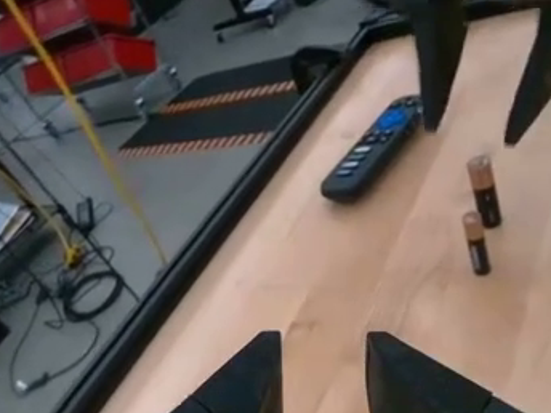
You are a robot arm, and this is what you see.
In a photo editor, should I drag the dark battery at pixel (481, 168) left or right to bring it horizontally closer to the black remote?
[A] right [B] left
[B] left
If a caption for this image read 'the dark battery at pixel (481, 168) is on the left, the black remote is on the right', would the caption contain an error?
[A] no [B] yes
[B] yes
